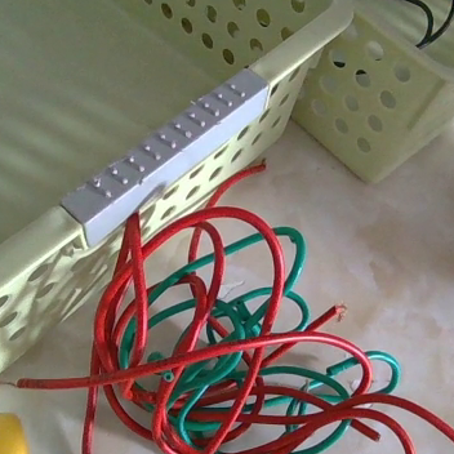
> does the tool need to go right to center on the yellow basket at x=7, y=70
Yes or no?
No
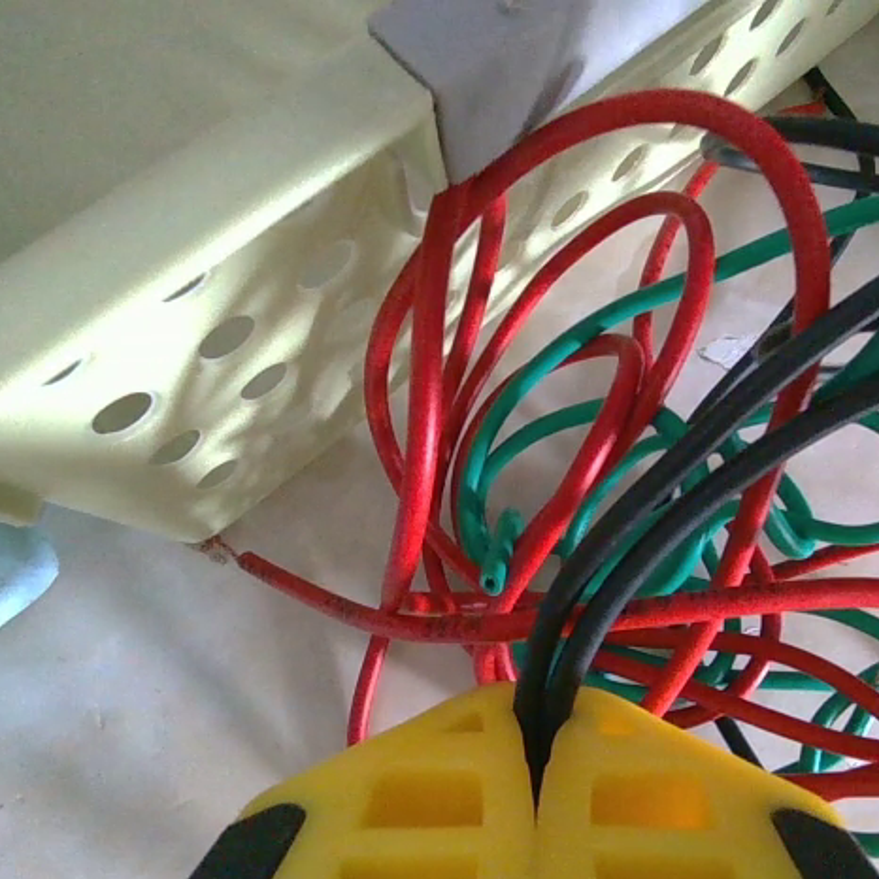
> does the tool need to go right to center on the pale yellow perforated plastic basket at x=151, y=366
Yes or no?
No
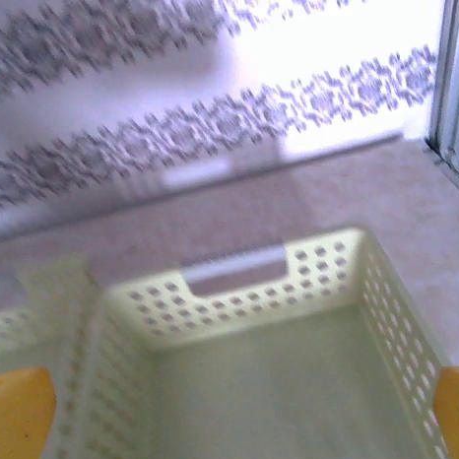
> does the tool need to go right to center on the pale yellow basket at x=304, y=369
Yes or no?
Yes
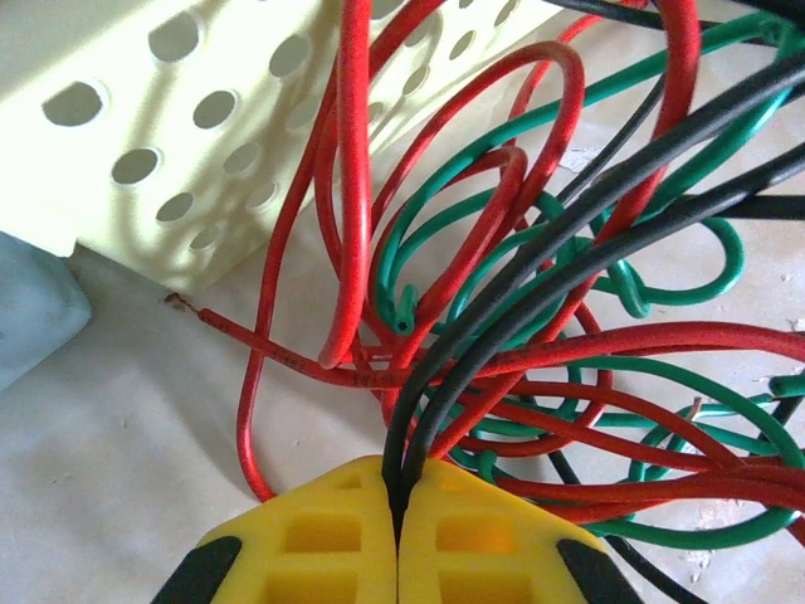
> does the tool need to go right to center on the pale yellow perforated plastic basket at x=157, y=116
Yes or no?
No
